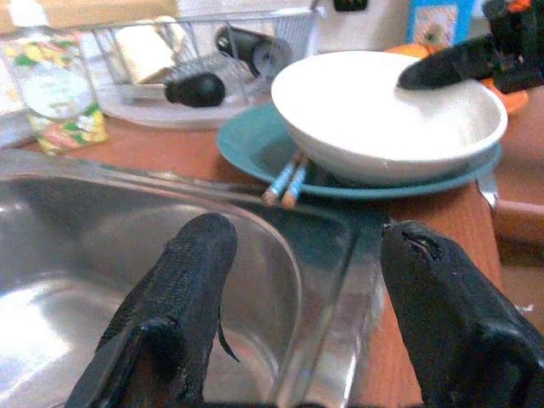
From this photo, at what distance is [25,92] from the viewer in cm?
35.6

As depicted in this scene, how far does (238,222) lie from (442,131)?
0.181 m

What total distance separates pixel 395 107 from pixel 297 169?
5.15 inches

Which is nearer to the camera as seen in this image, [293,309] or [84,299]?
[293,309]

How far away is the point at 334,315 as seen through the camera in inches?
6.74

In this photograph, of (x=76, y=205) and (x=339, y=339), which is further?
(x=76, y=205)

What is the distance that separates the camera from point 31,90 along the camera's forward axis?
35.6 cm

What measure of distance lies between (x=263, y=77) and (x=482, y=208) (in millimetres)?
369

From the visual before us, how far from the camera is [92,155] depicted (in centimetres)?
38.5

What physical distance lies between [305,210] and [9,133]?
39.7 cm

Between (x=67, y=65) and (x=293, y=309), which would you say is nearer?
(x=293, y=309)

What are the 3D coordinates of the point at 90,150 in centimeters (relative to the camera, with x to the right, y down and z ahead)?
(-21.5, -6.4, 39.7)

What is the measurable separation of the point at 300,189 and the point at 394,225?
12.8 centimetres

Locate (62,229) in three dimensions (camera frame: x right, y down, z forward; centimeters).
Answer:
(-22.5, 2.4, 36.1)

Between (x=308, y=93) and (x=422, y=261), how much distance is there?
252 mm

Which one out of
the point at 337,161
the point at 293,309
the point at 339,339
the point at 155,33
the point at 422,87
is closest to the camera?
the point at 339,339

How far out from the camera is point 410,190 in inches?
8.40

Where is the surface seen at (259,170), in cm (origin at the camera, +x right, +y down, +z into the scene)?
(-1.2, -2.7, 25.9)

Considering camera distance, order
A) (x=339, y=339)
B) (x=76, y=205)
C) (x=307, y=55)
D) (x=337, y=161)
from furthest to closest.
(x=307, y=55) > (x=76, y=205) > (x=337, y=161) > (x=339, y=339)

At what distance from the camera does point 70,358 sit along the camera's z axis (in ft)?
1.097

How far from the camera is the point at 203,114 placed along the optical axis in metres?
0.422

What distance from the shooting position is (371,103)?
31.8 cm

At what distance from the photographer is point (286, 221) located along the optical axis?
0.244 m
